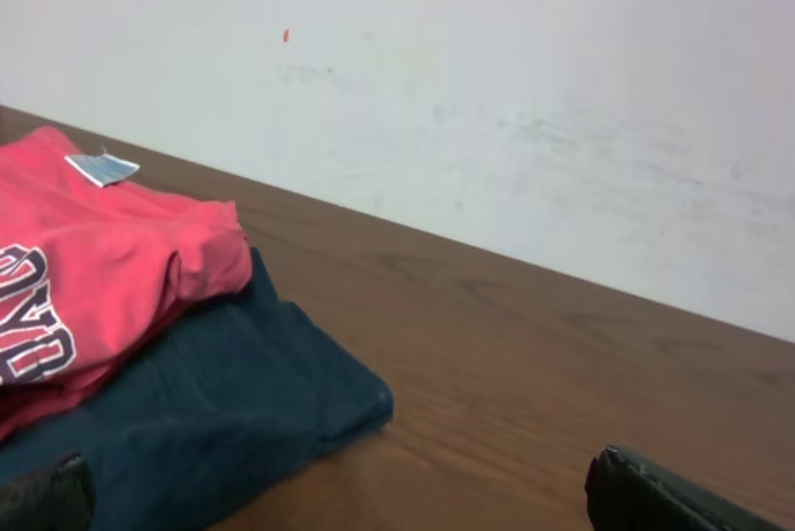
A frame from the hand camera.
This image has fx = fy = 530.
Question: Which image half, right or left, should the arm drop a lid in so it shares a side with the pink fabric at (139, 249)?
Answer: left

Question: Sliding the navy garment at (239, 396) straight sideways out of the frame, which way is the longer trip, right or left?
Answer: right

